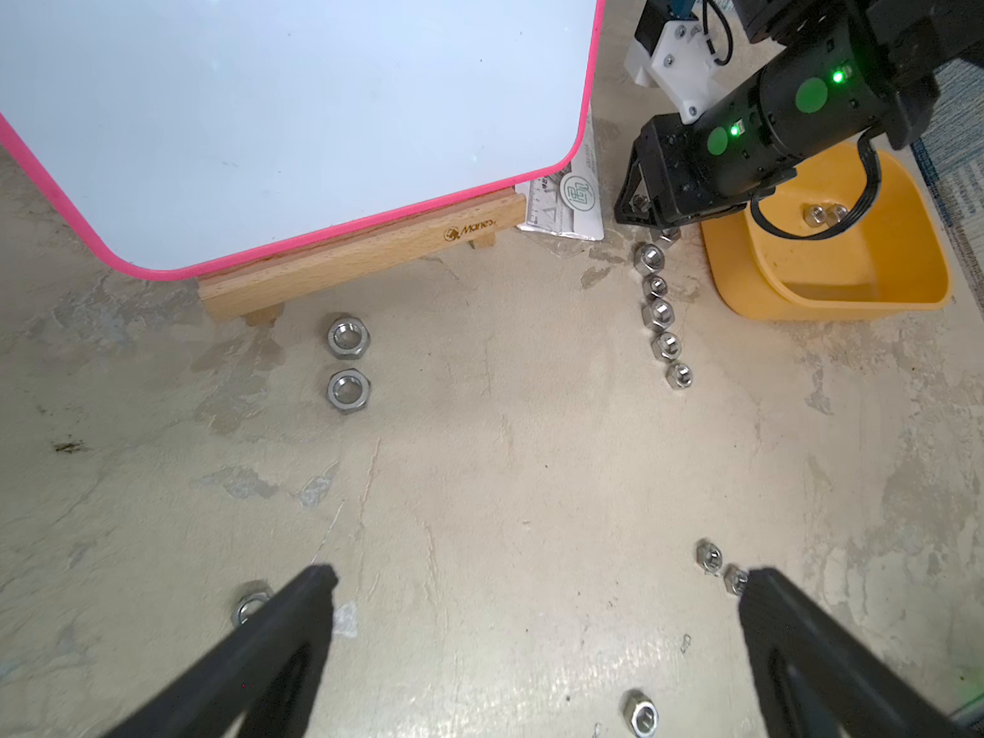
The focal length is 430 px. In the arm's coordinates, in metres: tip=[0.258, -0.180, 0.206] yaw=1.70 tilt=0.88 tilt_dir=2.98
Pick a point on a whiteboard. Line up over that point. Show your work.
Whiteboard: pixel (271, 108)
Spot straight below the gripper: (447, 544)
Error right in the picture ≈ -0.103 m
Error up in the picture ≈ 0.174 m
Picture right, in the arm's axes = (cos(yaw), sin(yaw)) = (cos(1.70), sin(1.70)) = (-0.129, 0.992)
Picture up, in the arm's axes = (-sin(yaw), cos(yaw)) = (-0.992, -0.129)
Move = error right × picture right + error up × picture up = -0.103 × (-0.129, 0.992) + 0.174 × (-0.992, -0.129) = (-0.159, -0.125) m
Goal = tip + move = (0.258, -0.180) + (-0.159, -0.125) = (0.099, -0.305) m
Length of the move = √((-0.159)² + (-0.125)²) = 0.202 m
Lined up before the move (within 0.02 m)? 0.202 ≥ 0.02, so no
